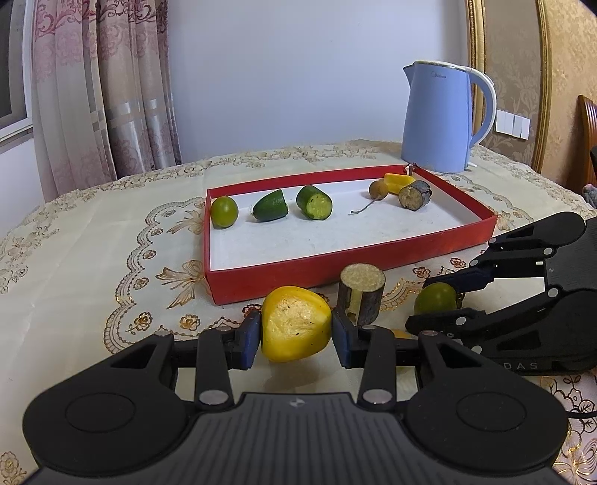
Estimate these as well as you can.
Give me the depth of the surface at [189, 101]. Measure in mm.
I'd say 1102 millimeters.

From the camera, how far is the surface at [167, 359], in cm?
7.7 centimeters, roughly.

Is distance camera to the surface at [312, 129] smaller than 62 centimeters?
no

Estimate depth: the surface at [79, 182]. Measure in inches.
Approximately 24.9 inches.

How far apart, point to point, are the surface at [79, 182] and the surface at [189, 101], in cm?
Roughly 69.1 centimeters.

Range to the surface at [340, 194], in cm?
39.0 centimeters.

